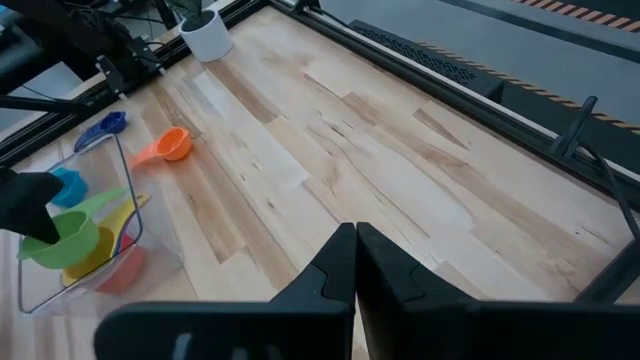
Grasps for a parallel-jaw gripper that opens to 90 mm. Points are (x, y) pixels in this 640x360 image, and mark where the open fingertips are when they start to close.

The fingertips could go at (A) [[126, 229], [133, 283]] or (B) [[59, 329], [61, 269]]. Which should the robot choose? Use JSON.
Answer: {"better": "B", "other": "off_balance"}

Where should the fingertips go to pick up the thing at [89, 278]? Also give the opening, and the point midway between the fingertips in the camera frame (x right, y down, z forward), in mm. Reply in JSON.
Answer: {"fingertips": [[73, 316], [95, 252]], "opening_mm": 77, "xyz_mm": [-283, 118, 383]}

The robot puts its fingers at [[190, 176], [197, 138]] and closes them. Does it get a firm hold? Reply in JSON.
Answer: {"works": false, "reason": "slips"}

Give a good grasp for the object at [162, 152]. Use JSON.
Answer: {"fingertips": [[173, 168], [196, 130]]}

